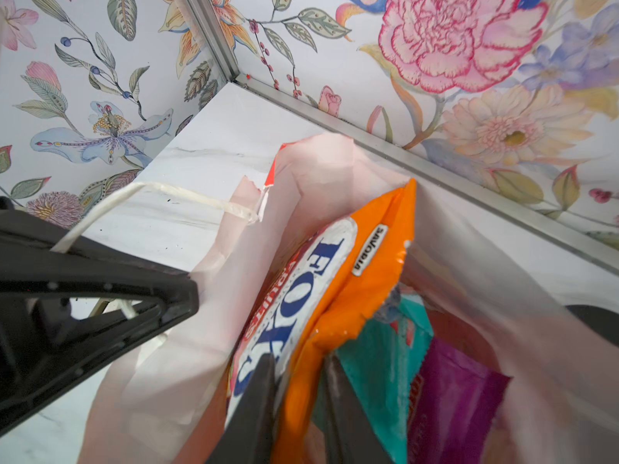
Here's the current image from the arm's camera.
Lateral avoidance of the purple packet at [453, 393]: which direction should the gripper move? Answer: left
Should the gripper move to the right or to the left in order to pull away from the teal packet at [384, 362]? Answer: left
